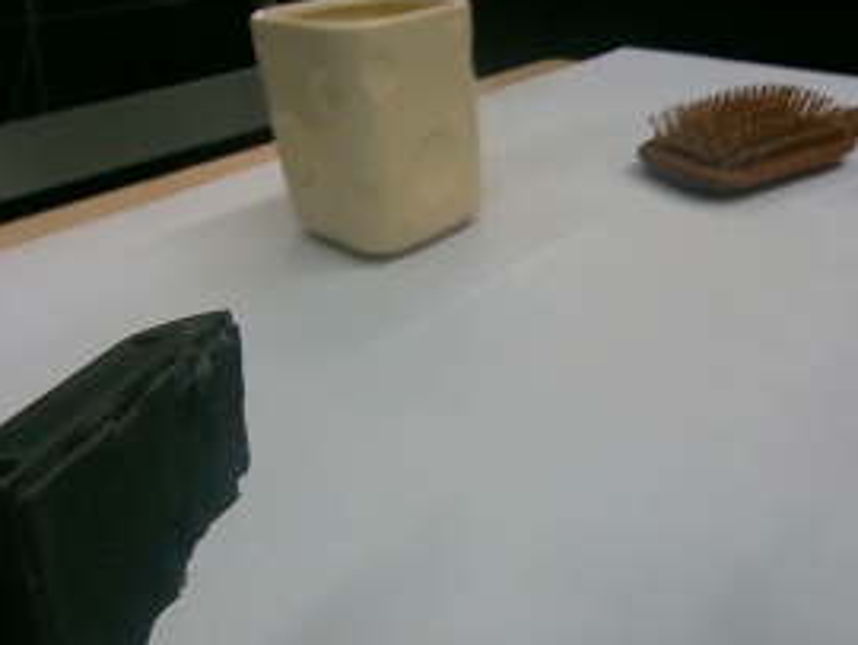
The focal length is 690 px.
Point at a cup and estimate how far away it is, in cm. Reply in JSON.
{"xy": [367, 52], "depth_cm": 28.4}
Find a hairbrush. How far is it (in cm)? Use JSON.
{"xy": [748, 135], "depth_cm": 39.6}
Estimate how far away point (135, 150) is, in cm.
163.0
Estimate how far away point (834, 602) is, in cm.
17.3
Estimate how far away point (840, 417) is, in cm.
23.2
